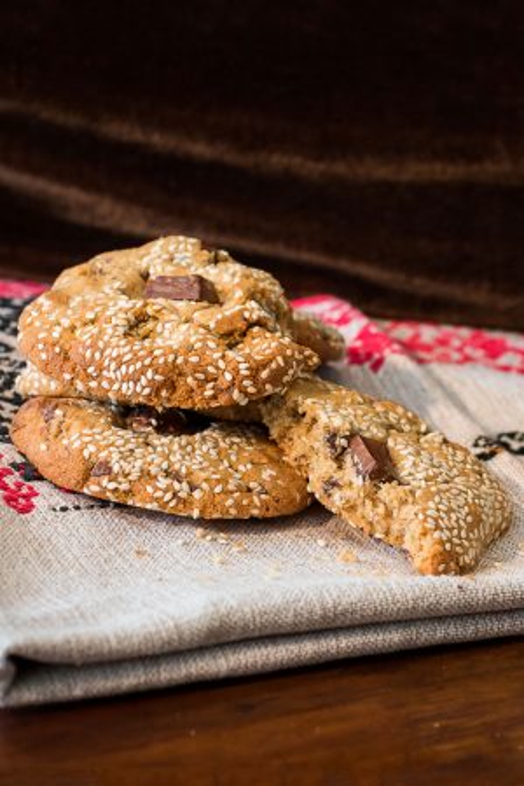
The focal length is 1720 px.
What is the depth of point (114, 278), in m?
0.521
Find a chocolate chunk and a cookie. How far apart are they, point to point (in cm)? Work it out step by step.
Chocolate chunk: at (180, 289), depth ≈ 50.6 cm
Cookie: at (158, 460), depth ≈ 47.4 cm
Offset in the image plane ≈ 4.9 cm
Depth offset = 50.6 - 47.4 = 3.2 cm
Distance = sqrt(offset in the image plane^2 + depth offset^2) = sqrt(4.9^2 + 3.2^2) = 5.9 cm
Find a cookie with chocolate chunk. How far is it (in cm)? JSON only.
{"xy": [166, 330], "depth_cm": 48.8}
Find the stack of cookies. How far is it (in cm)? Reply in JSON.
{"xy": [231, 407], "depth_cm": 49.7}
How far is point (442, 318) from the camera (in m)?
0.713
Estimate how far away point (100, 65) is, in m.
0.671
